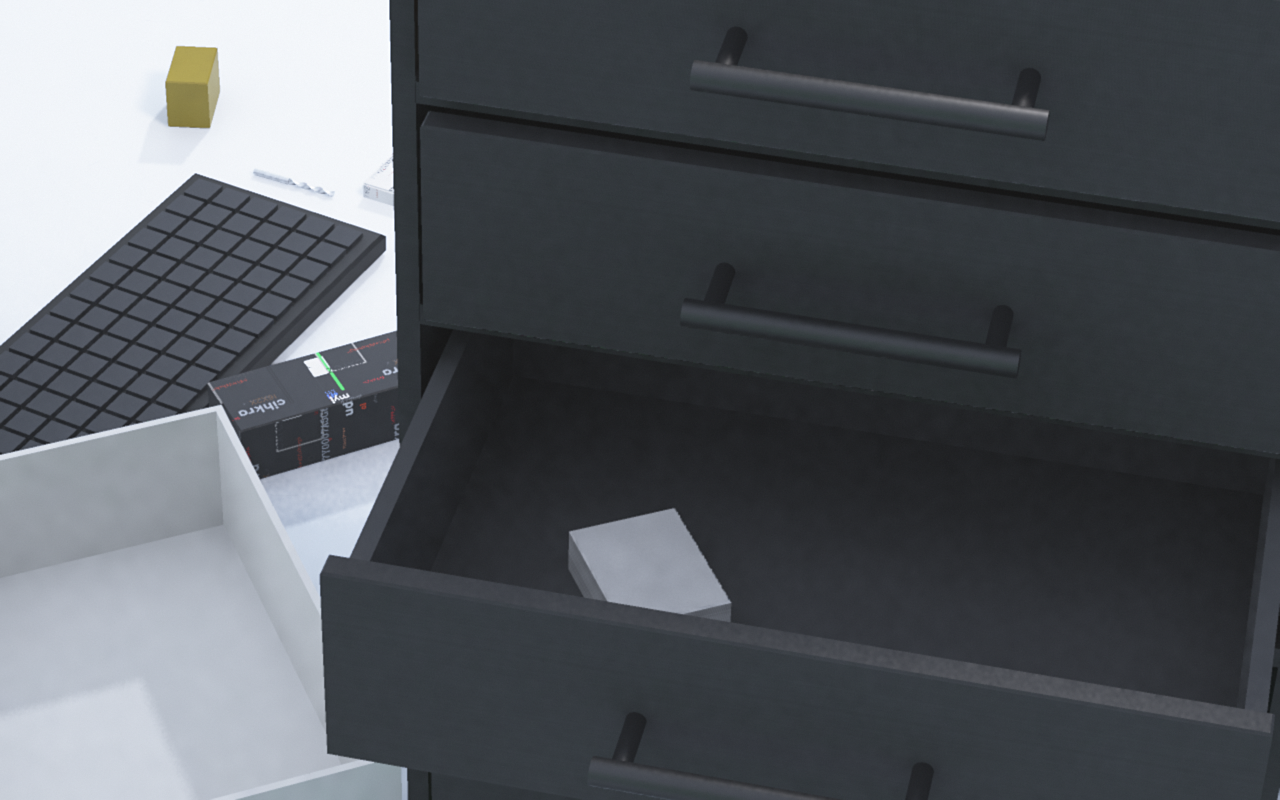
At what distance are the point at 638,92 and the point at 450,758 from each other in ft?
0.86

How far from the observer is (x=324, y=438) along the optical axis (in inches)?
70.12

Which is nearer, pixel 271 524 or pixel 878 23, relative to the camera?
pixel 878 23

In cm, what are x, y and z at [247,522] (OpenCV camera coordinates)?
(-19.6, 6.1, 168.6)

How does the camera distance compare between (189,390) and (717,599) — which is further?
(189,390)

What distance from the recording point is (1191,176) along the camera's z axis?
4.015 feet

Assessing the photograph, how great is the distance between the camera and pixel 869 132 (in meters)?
1.24

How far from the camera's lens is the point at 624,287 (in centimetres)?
131.1

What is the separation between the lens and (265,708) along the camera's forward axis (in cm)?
163.5

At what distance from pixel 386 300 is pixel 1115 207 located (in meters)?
0.60

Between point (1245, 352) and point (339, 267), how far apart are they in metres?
0.76

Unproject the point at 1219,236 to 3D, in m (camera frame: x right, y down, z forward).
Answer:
(0.213, -0.060, 1.242)

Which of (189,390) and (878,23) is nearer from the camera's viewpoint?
(878,23)

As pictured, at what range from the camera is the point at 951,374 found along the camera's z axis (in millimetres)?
1301

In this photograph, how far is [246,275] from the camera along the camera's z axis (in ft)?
6.22

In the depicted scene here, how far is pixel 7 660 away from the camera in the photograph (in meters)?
1.66

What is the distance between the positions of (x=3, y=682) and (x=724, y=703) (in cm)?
53.3
